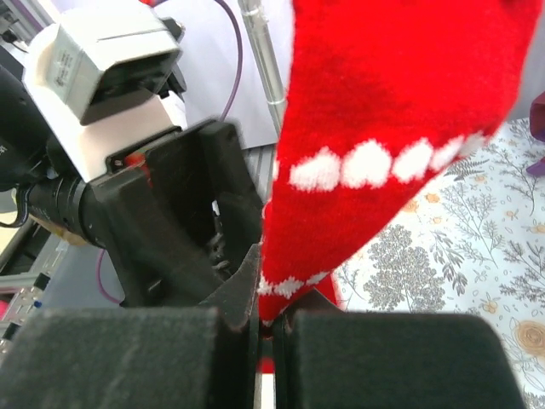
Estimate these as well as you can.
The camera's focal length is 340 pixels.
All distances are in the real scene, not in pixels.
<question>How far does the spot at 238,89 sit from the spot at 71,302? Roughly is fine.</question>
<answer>That's roughly 51cm.</answer>
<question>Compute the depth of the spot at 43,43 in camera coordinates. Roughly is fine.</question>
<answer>About 14cm.</answer>
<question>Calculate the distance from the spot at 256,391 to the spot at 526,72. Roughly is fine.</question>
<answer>Straight line: 70cm.</answer>
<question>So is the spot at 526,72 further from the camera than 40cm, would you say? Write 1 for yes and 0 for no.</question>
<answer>1</answer>
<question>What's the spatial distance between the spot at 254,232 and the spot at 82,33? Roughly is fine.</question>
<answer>Close to 12cm.</answer>
